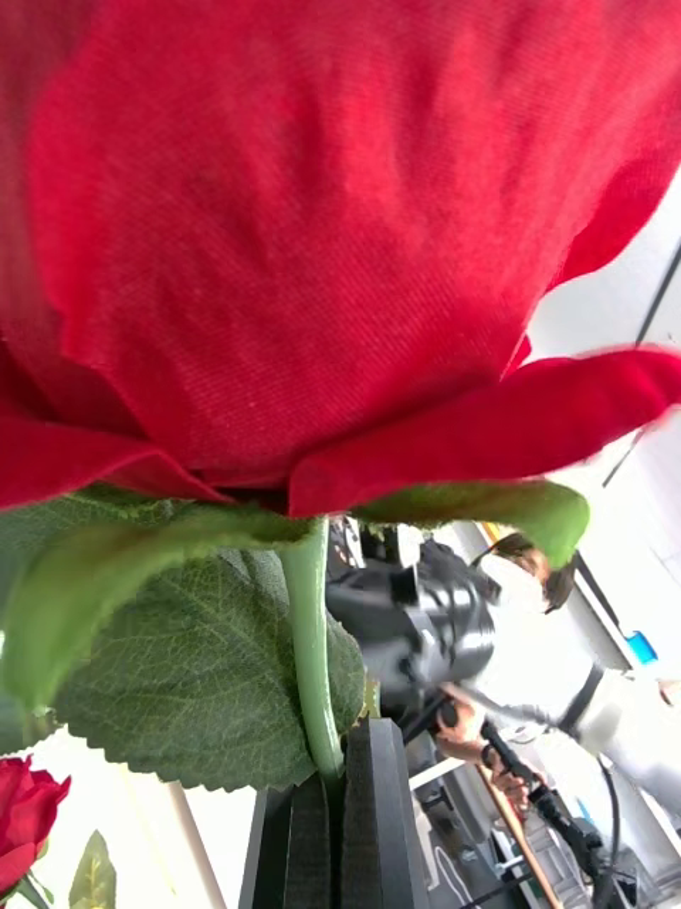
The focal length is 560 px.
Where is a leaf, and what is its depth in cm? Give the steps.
Position in the image: (95, 878)
Edge pixels: (77, 869), (114, 869)
Span in pixels = 114 - 77 = 37 px
Physical span ≈ 2.5 cm
Distance = focal length * physical span / span in pixels = 560 * 2.5 / 37 = 37.8 cm
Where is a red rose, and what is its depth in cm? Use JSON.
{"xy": [27, 806], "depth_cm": 32.8}
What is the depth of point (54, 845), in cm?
39.7
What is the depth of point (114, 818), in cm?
45.7
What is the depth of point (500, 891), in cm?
353.4
